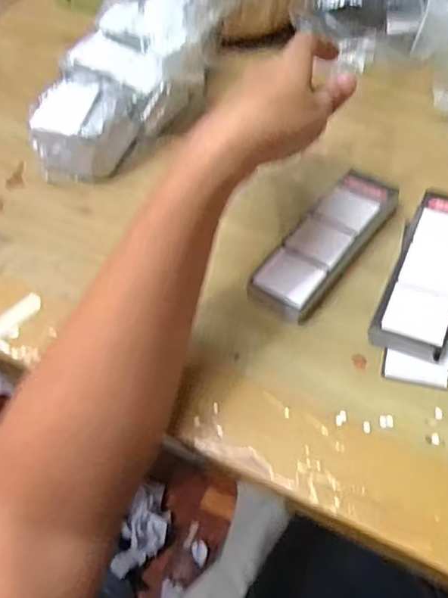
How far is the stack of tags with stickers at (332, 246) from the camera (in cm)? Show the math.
Opposite edges: (377, 179), (270, 310)
True size ≈ 10.7 cm
Size in the image = sqrt((377 - 270)^2 + (310 - 179)^2) = 169 px
Focal length ≈ 600 px
Depth = focal length * true size / size in the image = 600 * 10.7 / 169 = 38.0 cm
